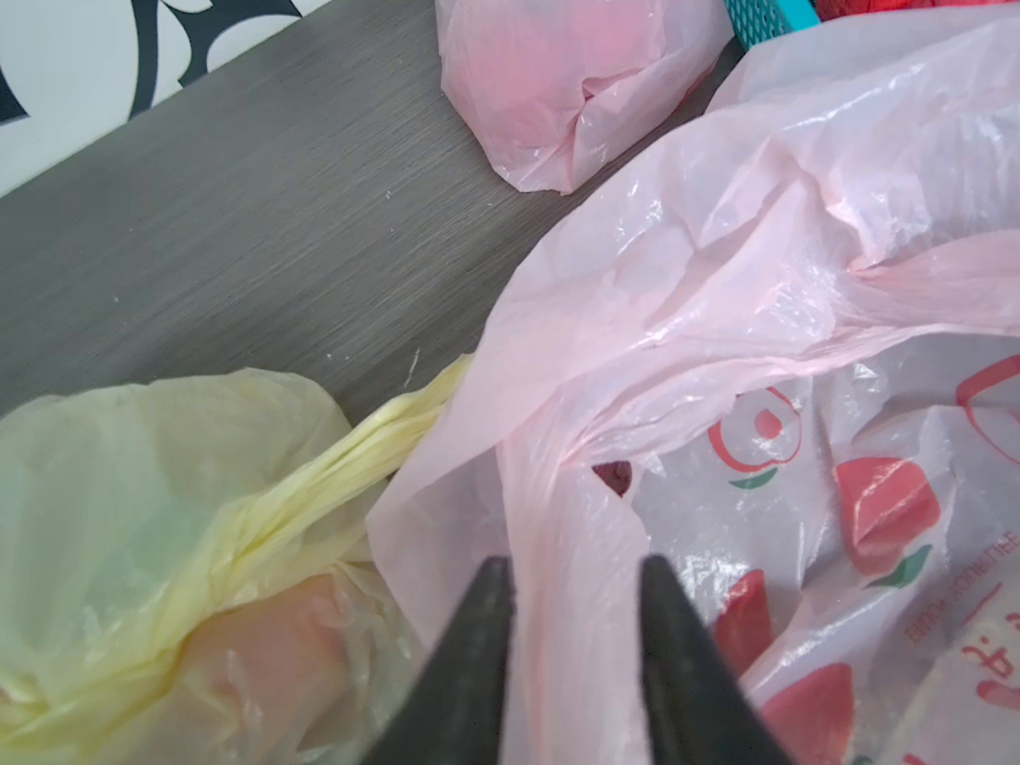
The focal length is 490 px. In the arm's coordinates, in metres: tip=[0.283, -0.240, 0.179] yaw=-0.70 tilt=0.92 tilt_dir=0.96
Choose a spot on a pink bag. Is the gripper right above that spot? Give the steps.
Pink bag: at (840, 192)
Spot straight below the gripper: (601, 575)
Gap right in the picture ≈ 0.080 m
Gap up in the picture ≈ 0.095 m
Picture right, in the arm's axes = (cos(yaw), sin(yaw)) = (cos(-0.70), sin(-0.70)) = (0.765, -0.644)
Picture up, in the arm's axes = (-sin(yaw), cos(yaw)) = (0.644, 0.765)
Move = gap right × picture right + gap up × picture up = 0.080 × (0.765, -0.644) + 0.095 × (0.644, 0.765) = (0.122, 0.021) m
Goal = tip + move = (0.283, -0.240) + (0.122, 0.021) = (0.405, -0.219) m
Length of the move = √(0.122² + 0.021²) = 0.124 m
Lined up (within 0.02 m)? 0.124 ≥ 0.02, so no
